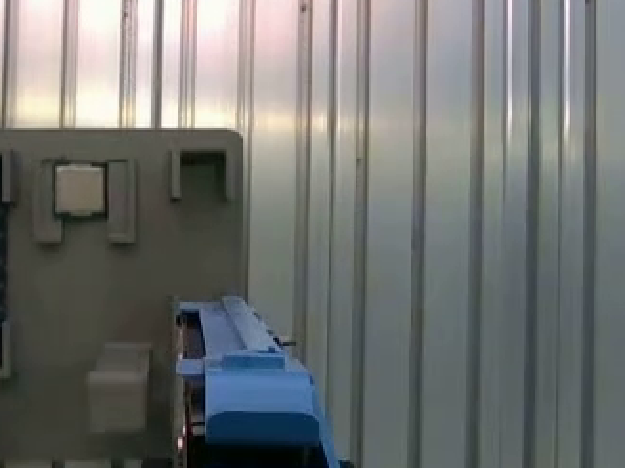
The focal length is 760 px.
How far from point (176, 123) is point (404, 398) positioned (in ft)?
0.790

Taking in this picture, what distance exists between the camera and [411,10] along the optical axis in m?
0.532

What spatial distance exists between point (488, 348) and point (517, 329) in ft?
0.078

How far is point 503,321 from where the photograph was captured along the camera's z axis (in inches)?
21.39

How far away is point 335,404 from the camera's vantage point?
0.522 meters

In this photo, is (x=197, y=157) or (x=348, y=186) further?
(x=348, y=186)

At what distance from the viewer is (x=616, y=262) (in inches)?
21.96

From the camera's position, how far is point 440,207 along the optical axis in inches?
21.07

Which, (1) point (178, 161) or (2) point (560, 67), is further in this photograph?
(2) point (560, 67)

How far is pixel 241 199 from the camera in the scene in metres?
0.505

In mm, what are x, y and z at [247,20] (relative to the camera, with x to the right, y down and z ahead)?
(-45, -147, 514)

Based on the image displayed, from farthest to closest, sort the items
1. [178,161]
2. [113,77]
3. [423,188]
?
[423,188] > [113,77] > [178,161]

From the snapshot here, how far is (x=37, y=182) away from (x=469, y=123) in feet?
0.965

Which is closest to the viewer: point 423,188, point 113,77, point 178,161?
point 178,161

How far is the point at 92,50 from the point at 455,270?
288 mm

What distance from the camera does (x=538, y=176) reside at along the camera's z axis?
21.60 inches

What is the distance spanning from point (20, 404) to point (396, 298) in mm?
260

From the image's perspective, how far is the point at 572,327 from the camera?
1.813ft

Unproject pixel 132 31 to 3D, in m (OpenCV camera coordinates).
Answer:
(-0.121, -0.137, 0.497)

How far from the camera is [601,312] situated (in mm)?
556

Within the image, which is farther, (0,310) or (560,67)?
(560,67)

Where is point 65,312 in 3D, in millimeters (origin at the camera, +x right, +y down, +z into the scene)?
(-161, 52, 481)

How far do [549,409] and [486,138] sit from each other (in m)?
0.190
